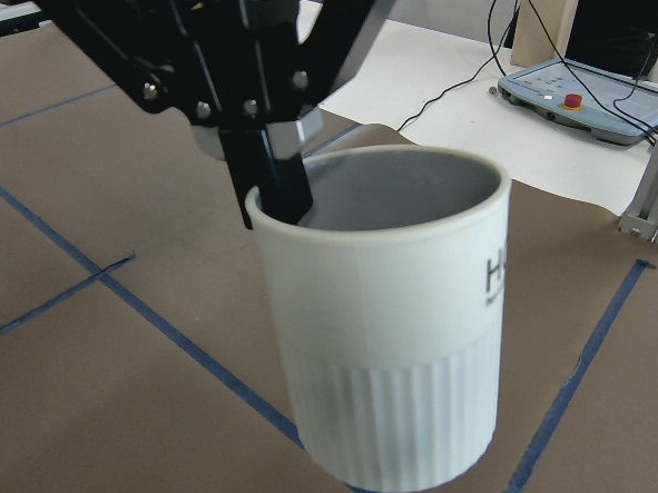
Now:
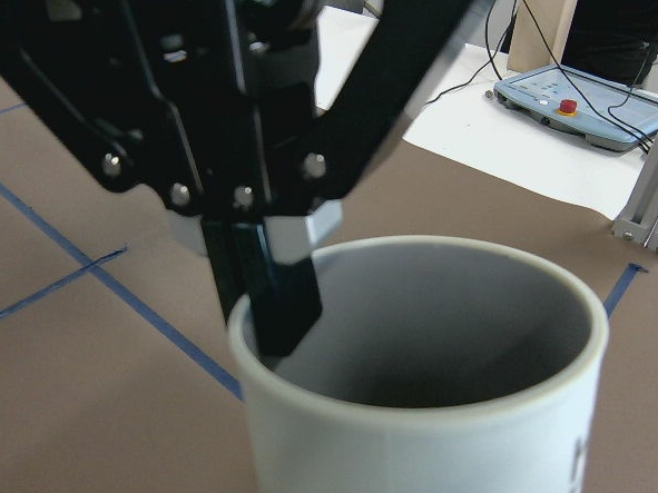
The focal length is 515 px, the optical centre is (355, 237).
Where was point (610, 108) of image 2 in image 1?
[616, 101]
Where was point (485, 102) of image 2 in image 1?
[490, 99]
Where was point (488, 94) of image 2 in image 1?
[492, 90]
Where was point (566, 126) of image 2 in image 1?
[571, 120]
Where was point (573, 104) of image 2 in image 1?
[578, 98]
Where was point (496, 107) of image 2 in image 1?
[500, 103]
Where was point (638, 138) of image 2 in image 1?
[645, 131]
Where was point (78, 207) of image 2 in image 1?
[86, 215]
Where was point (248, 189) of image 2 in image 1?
moved
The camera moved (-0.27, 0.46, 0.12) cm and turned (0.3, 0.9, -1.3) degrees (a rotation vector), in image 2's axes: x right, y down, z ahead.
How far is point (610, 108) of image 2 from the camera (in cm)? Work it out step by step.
Match in image 1: (616, 101)
Lens distortion: small
Without the rotation = (616, 101) rotated by (-0.3, -0.9, 1.3) degrees = (609, 111)
Disparity in y = 111 − 108 = 3 px, too small to triangulate
Depth ≈ 94.7 cm
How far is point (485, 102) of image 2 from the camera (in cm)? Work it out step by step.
Match in image 1: (490, 99)
Lens distortion: small
Without the rotation = (490, 99) rotated by (-0.3, -0.9, 1.3) degrees = (484, 105)
Disparity in y = 105 − 102 = 3 px, too small to triangulate
Depth ≈ 103.5 cm
